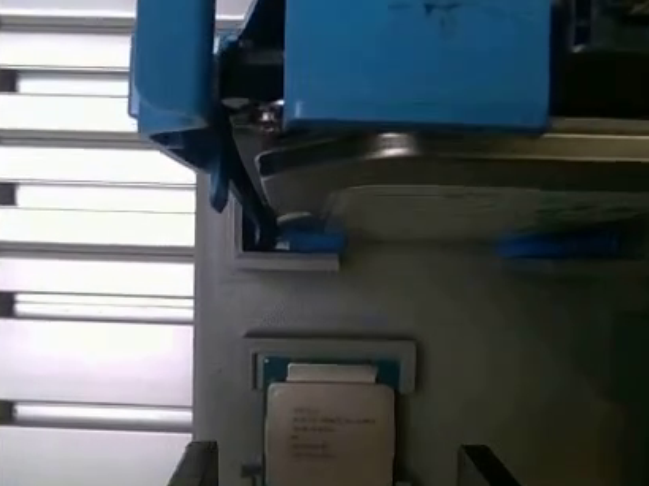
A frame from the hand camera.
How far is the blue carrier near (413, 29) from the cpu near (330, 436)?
0.163m
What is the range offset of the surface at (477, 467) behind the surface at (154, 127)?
0.066m
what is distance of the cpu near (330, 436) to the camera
0.201m
